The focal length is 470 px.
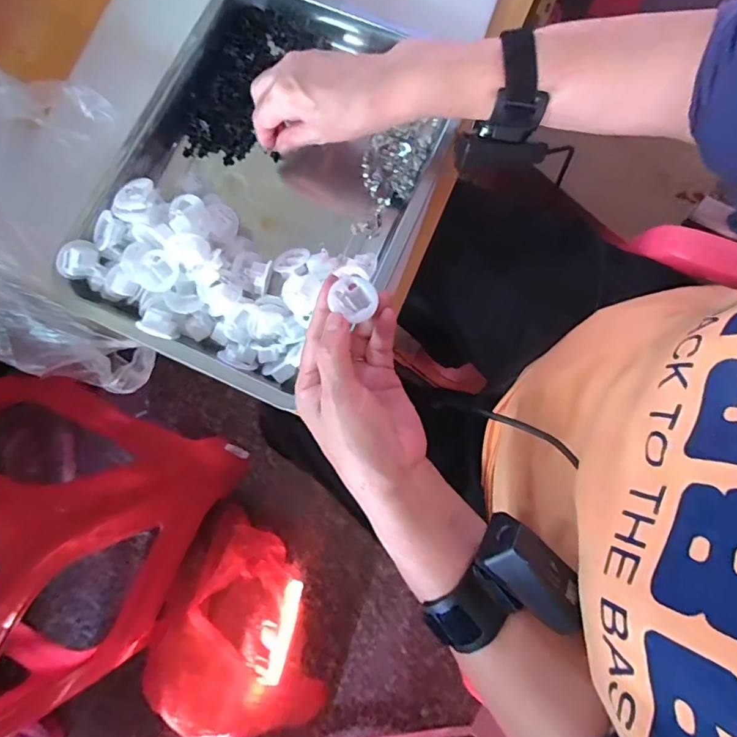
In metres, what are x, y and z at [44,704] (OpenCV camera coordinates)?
(-0.476, 0.482, 0.801)

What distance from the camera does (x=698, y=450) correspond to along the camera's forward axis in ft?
0.767

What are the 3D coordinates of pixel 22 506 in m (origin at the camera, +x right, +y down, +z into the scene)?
(-0.383, 0.144, 0.570)

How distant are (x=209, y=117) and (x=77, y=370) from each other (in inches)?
10.68

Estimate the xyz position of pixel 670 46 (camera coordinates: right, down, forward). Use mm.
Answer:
(203, -217, 280)

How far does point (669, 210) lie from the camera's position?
67.1 cm

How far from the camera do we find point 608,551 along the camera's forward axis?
0.261 meters

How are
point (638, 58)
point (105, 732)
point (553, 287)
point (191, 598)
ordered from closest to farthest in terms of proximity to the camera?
point (638, 58) → point (553, 287) → point (191, 598) → point (105, 732)

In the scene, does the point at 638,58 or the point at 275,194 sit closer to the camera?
the point at 638,58

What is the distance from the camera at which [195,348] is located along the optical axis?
0.408 meters

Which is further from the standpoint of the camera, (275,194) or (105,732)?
(105,732)

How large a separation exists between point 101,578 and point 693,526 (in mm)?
1253

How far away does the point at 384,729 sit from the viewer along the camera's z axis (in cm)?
108.8

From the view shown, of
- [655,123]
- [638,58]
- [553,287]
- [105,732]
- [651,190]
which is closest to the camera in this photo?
[638,58]

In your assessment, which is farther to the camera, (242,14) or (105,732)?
(105,732)

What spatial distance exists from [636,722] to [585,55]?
38.1cm

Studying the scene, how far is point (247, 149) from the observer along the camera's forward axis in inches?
17.71

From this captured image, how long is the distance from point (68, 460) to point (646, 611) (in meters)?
1.212

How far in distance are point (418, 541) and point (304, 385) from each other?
0.410 feet

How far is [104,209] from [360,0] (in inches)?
13.03

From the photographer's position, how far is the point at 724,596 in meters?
0.199

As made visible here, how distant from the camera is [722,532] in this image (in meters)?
0.211

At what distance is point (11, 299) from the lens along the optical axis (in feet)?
1.339
